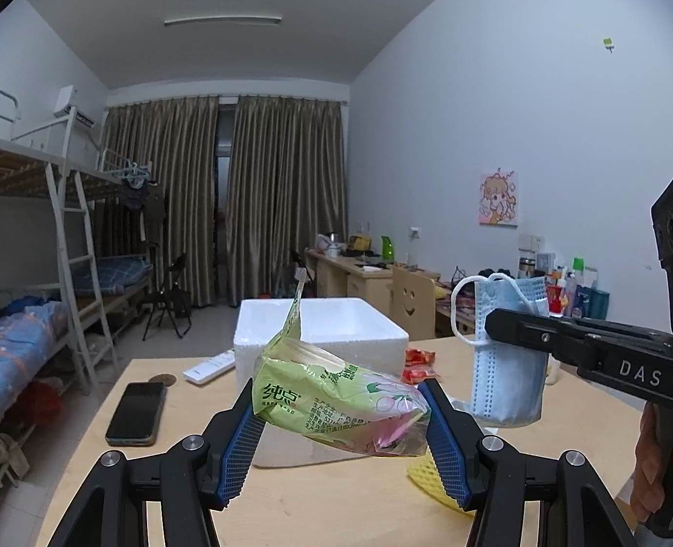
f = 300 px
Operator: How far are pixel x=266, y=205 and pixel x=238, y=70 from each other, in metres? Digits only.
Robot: 1.91
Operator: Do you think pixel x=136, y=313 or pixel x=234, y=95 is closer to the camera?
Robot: pixel x=136, y=313
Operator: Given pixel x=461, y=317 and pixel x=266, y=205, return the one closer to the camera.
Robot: pixel x=461, y=317
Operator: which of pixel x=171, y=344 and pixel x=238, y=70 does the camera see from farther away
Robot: pixel x=238, y=70
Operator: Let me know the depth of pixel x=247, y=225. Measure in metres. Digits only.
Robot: 3.51
